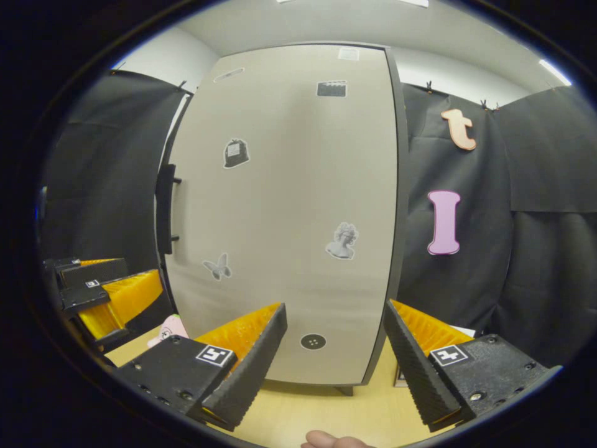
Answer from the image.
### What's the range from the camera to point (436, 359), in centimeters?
5.1 cm

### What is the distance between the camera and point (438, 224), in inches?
26.6 in

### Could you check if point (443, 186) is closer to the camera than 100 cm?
yes

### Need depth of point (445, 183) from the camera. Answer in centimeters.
68.8 cm

